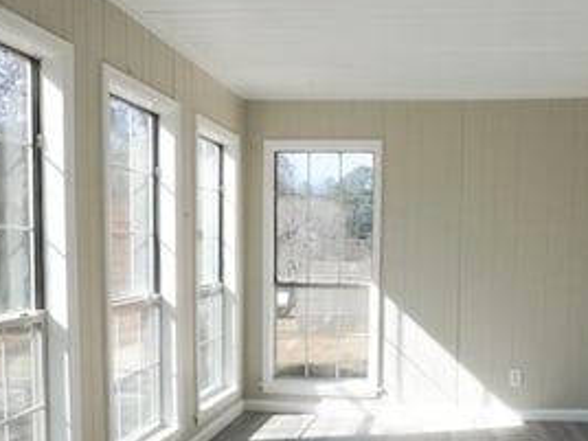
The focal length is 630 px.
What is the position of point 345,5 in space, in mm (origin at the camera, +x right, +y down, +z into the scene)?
(274, -1043, 3273)

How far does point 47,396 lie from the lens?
9.09 feet

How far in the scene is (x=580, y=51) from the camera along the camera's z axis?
12.4ft

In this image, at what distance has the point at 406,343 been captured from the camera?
4945mm

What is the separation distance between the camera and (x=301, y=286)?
17.2 feet

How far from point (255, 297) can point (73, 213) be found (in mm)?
2606

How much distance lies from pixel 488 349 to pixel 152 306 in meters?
2.61

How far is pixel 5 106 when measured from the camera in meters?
2.65

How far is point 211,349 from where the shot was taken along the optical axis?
188 inches

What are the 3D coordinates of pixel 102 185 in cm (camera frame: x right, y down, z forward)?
(-87, -14, 310)

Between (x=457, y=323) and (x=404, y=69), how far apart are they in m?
1.97

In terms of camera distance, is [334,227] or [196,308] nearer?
[196,308]

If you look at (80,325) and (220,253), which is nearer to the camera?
(80,325)

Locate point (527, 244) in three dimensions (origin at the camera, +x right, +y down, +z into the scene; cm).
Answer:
(184, 19, 477)

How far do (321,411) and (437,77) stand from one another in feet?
9.00

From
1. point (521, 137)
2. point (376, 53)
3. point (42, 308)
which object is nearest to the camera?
point (42, 308)

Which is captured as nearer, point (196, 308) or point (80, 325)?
point (80, 325)

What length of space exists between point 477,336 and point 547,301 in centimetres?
61

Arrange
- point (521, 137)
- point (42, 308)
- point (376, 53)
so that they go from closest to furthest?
point (42, 308) → point (376, 53) → point (521, 137)

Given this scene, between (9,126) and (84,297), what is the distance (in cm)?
77

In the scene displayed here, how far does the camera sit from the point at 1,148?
2.62 meters

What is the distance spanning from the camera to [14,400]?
8.49ft

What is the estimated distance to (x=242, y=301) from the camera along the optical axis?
205 inches
